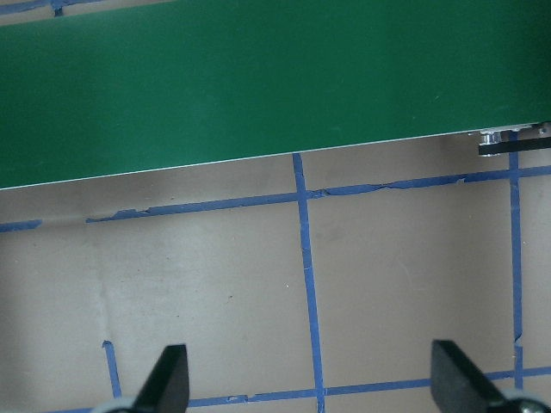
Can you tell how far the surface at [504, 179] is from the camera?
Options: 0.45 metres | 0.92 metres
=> 0.45 metres
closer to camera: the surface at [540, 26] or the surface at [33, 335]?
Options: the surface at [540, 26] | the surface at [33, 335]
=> the surface at [540, 26]
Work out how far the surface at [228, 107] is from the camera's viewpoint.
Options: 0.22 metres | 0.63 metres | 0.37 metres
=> 0.37 metres
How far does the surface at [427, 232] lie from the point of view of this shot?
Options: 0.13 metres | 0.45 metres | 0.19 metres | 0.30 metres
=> 0.45 metres
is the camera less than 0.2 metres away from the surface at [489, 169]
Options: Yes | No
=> No
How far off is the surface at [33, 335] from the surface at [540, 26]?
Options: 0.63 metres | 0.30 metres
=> 0.63 metres
